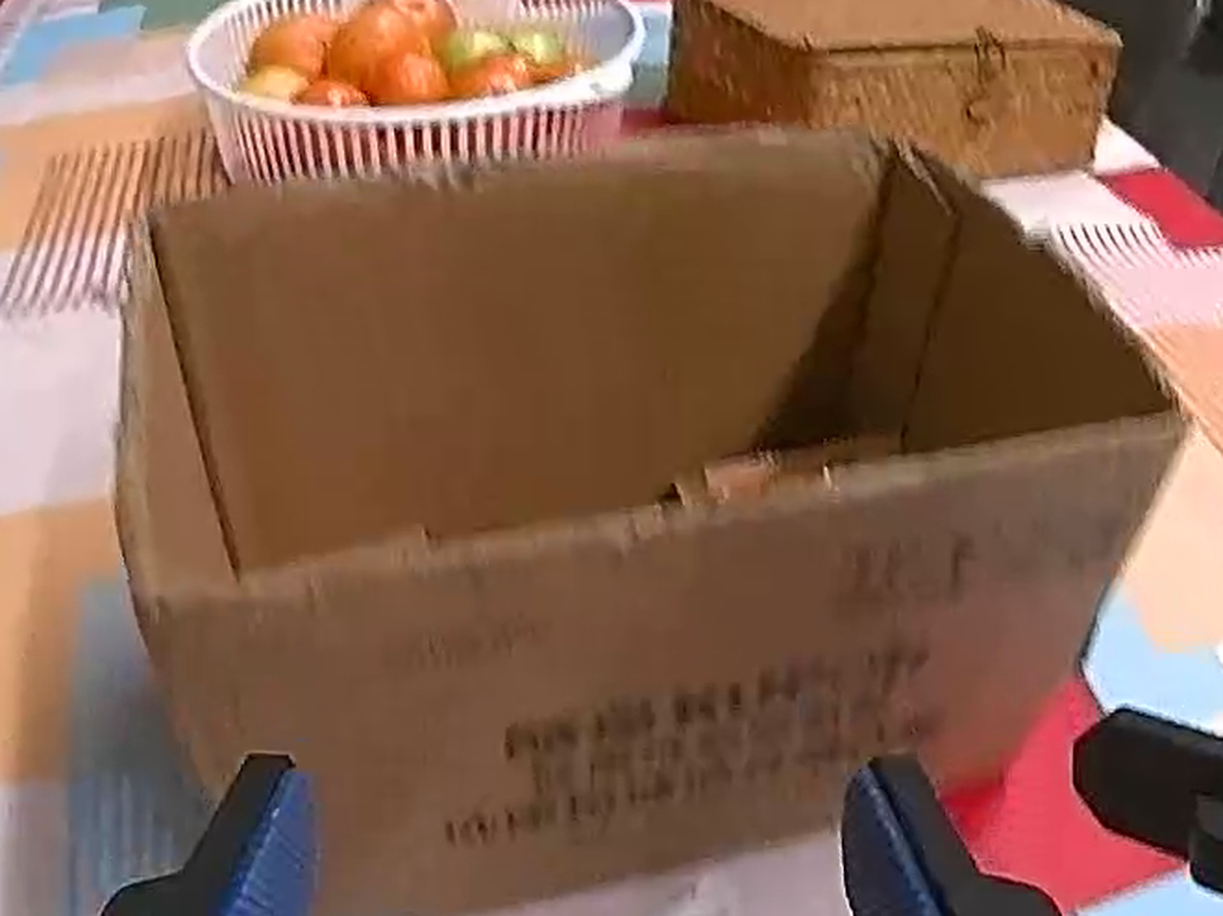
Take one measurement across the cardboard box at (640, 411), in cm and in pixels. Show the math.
Actual size ≈ 19.9 cm
Edges: (603, 152), (704, 855)
Size in the image = √((704 − 603)² + (855 − 152)²) = 710 px
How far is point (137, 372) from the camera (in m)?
0.24
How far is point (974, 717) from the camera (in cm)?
29.7
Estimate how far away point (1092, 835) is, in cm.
32.2
